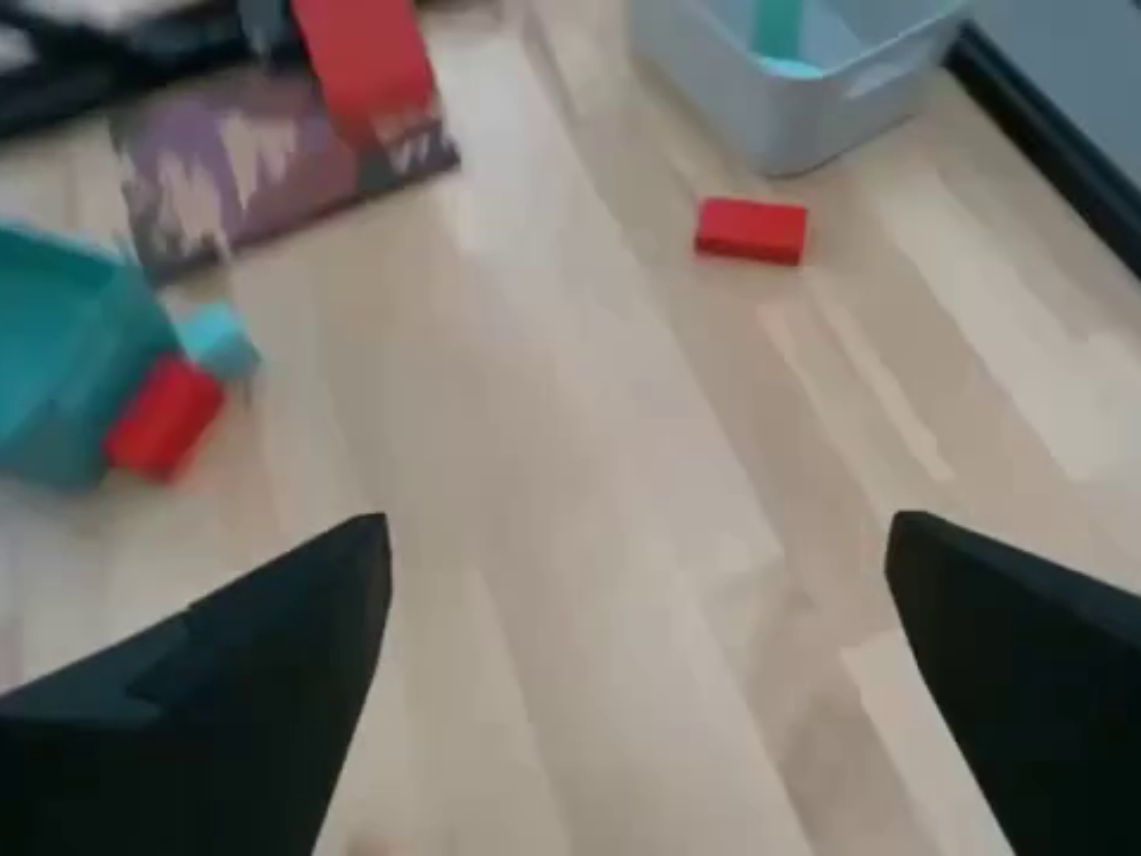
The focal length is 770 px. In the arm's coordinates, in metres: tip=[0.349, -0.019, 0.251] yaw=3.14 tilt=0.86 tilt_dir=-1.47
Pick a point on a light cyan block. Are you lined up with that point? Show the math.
Light cyan block: pixel (217, 341)
Where the gripper would land if lowered straight down: (649, 744)
Error right in the image ≈ -0.224 m
Error up in the image ≈ 0.206 m
Image right, in the arm's axes = (cos(yaw), sin(yaw)) = (cos(3.14), sin(3.14)) = (-1.000, 0.002)
Image up, in the arm's axes = (-sin(yaw), cos(yaw)) = (-0.002, -1.000)
Move = error right * image right + error up * image up = -0.224 * (-1.000, 0.002) + 0.206 * (-0.002, -1.000) = (0.224, -0.206) m
Target = tip + move = (0.349, -0.019) + (0.224, -0.206) = (0.573, -0.225) m
Distance to move = sqrt(0.224^2 + (-0.206)^2) = 0.304 m
Lined up (within 0.02 m)? 0.304 >= 0.02, so no
